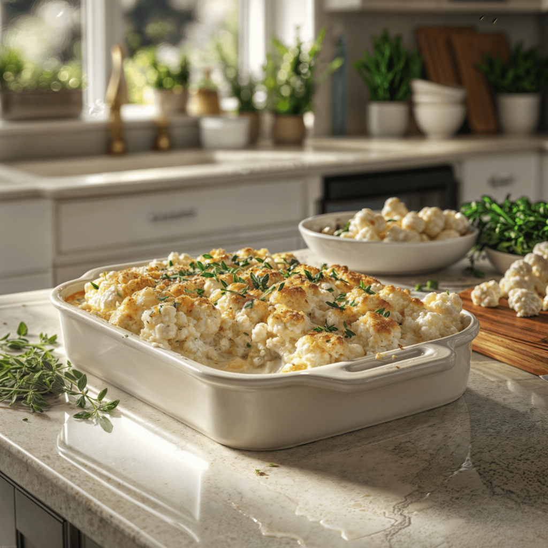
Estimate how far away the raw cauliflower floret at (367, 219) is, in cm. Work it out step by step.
Edges: (350, 221), (385, 221)
True size ≈ 6.1 cm
Size in the image = 385 - 350 = 35 px
Focal length ≈ 740 px
Depth = focal length · true size / size in the image = 740 · 6.1 / 35 = 129.0 cm
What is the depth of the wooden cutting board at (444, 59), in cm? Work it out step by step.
Edges: (416, 31), (474, 31)
True size ≈ 28.8 cm
Size in the image = 474 - 416 = 58 px
Depth = focal length · true size / size in the image = 740 · 28.8 / 58 = 367.4 cm
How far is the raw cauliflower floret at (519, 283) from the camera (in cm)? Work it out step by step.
Edges: (500, 289), (533, 282)
True size ≈ 4.9 cm
Size in the image = √((533 - 500)² + (289 - 282)²) = 34 px
Depth = focal length · true size / size in the image = 740 · 4.9 / 34 = 106.6 cm
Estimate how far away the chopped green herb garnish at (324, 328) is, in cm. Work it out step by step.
Edges: (313, 328), (337, 328)
True size ≈ 2.5 cm
Size in the image = 337 - 313 = 24 px
Depth = focal length · true size / size in the image = 740 · 2.5 / 24 = 77.1 cm
